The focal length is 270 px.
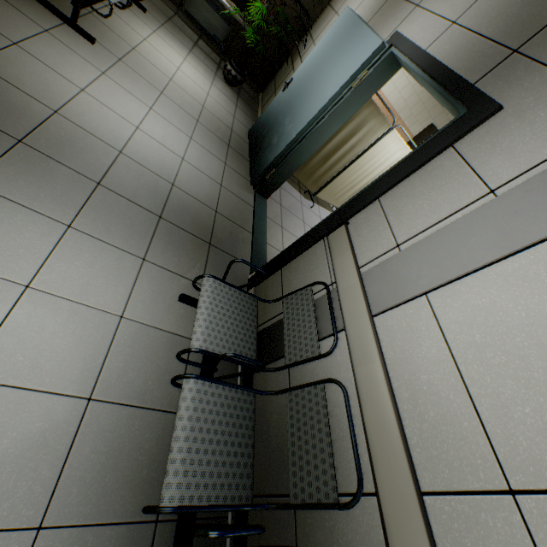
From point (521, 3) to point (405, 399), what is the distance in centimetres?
241

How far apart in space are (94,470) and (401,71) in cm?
772

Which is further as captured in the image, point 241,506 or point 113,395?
point 113,395

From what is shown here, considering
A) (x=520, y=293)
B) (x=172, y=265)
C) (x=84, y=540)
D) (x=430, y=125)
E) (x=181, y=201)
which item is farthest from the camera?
(x=430, y=125)

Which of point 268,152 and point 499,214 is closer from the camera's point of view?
point 499,214

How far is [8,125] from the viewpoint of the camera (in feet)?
6.16

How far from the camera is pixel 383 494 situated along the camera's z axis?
1.09 metres

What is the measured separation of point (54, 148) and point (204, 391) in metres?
2.09

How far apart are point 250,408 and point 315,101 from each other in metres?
3.24

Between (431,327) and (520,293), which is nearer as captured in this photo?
(520,293)

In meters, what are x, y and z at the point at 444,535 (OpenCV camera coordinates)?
(0.59, 0.90, 0.94)

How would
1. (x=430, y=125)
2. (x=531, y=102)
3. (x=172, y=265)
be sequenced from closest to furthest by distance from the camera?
(x=531, y=102) → (x=172, y=265) → (x=430, y=125)

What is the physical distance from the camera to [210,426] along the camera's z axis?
4.38 feet

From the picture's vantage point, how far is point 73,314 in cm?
159

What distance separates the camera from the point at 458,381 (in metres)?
1.10

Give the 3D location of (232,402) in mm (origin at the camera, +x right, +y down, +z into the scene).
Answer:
(-220, 697, 1481)

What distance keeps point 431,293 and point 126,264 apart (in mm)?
1938

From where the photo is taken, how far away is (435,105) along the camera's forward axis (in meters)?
6.28

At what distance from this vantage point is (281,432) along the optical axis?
1.67 m

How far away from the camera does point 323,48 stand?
3.49 metres

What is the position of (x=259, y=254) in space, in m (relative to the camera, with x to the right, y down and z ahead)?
(-0.16, -0.22, 3.08)

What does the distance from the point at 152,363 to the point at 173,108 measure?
3.15m

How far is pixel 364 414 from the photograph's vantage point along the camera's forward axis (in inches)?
50.4
